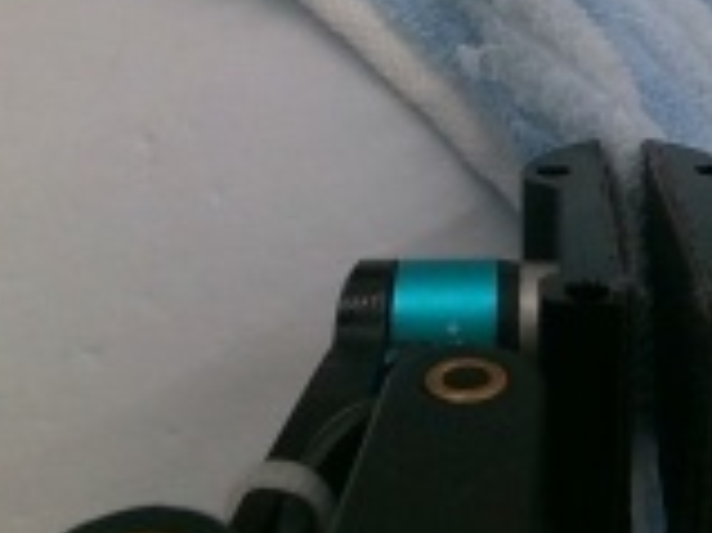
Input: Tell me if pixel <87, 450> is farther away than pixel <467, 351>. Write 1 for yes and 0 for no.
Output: 1
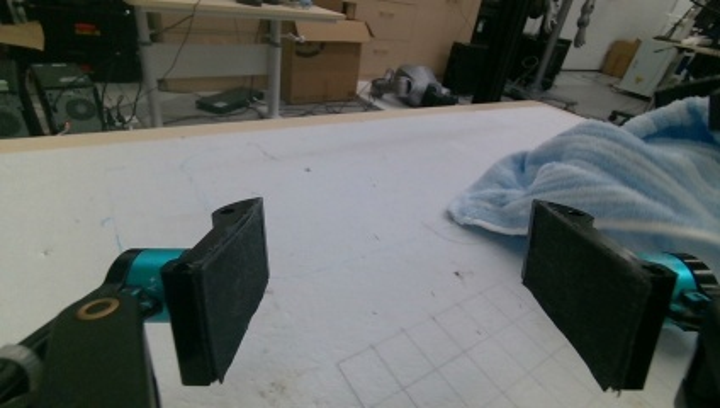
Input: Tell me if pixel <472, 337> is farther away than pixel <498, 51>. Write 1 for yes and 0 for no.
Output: 0
